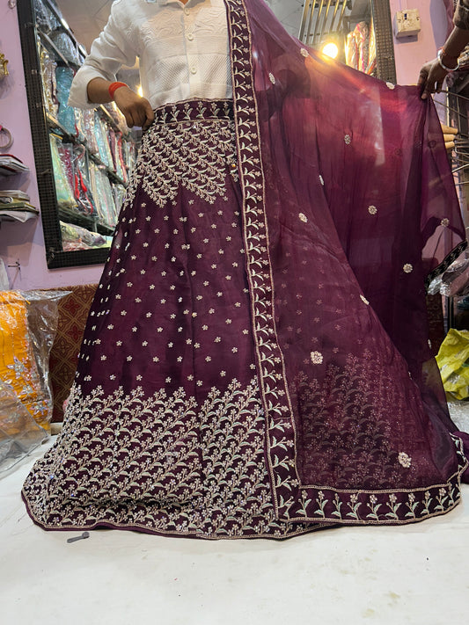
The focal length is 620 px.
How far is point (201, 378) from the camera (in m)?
1.466
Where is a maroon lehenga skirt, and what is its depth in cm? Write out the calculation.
Position in the image: (168, 358)
Endpoints: (150, 530), (193, 105)
Span in pixels = sqrt((193 - 150)^2 + (530 - 105)^2) = 427 px
Actual span: about 102.0 cm
Distance from the camera = focal length * actual span / span in pixels = 620 * 102.0 / 427 = 148.1 cm
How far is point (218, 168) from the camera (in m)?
1.602
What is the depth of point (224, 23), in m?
1.667
